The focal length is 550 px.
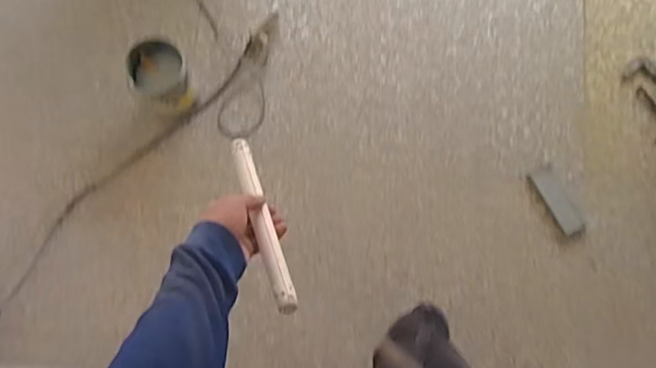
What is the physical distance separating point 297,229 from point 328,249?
0.108m

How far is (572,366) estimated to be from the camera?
60.46 inches

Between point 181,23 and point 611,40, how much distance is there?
1370mm

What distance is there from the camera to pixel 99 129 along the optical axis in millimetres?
1738

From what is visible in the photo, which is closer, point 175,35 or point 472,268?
point 472,268

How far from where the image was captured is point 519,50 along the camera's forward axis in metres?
1.732

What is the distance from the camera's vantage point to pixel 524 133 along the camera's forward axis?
1668 millimetres

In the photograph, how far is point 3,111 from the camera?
5.678 ft

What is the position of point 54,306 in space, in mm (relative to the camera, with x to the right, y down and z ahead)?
(-787, 353, 1581)

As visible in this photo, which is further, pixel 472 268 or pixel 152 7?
pixel 152 7

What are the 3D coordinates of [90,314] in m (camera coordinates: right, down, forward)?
(-0.679, 0.375, 1.573)

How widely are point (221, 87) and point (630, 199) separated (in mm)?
1274

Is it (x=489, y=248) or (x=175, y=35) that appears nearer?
(x=489, y=248)

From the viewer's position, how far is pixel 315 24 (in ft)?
5.763

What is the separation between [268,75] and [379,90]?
1.150ft

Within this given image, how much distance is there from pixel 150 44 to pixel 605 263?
144.8 cm

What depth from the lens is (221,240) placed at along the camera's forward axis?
1.958 feet

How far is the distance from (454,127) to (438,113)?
65mm

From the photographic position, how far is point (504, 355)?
155.3 cm

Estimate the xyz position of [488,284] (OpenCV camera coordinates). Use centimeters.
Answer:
(46.2, 29.1, 158.7)

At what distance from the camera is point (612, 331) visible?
1540 millimetres
